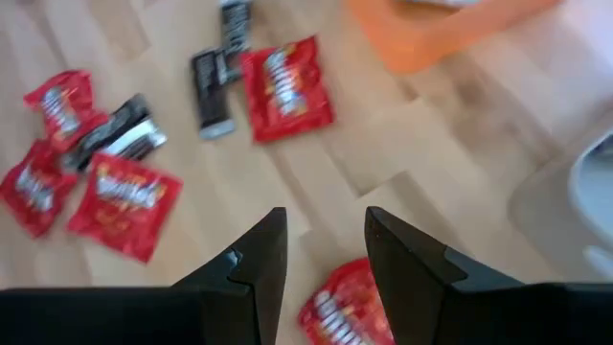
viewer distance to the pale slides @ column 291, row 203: not visible
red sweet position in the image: column 337, row 307
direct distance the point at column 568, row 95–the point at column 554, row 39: 4.9 cm
